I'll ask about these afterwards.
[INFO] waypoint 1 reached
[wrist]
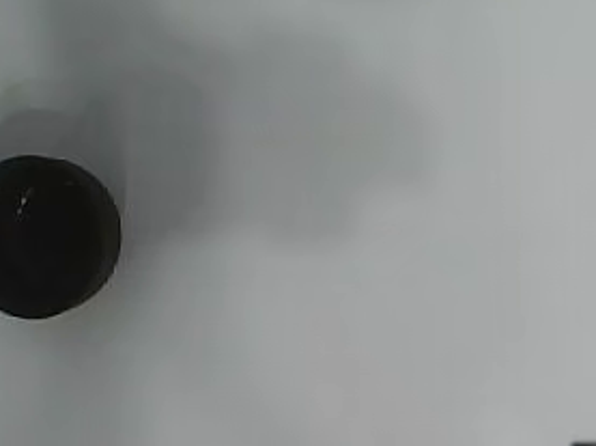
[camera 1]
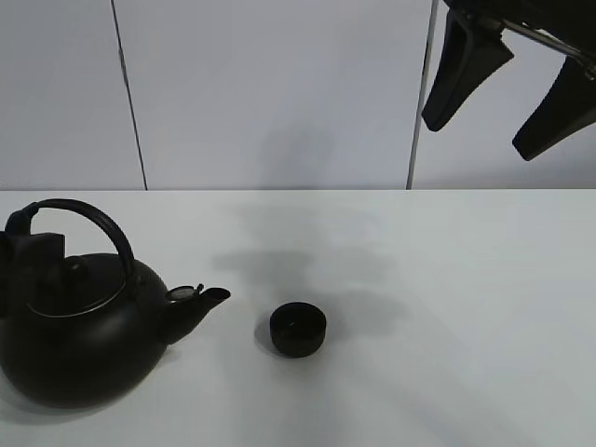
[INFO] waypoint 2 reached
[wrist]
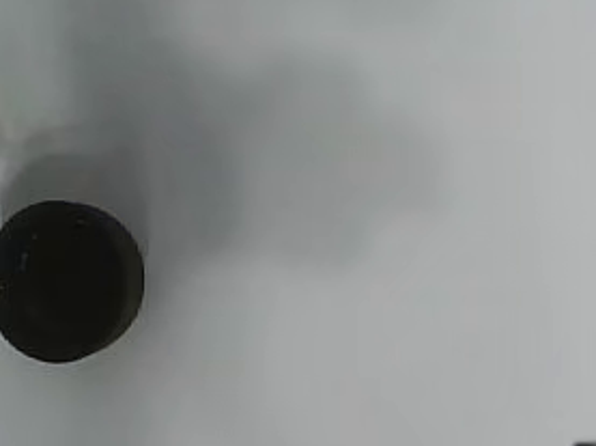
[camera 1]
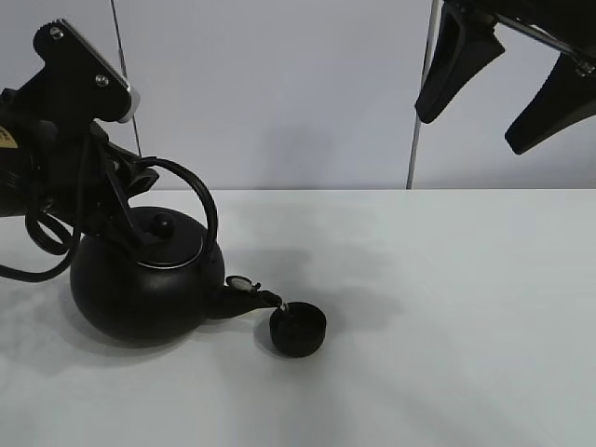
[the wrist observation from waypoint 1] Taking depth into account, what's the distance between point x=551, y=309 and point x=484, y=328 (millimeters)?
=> 19 mm
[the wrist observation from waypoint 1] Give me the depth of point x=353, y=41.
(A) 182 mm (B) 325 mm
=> (B)
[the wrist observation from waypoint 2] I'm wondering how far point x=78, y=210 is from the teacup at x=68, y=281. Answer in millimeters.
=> 21 mm
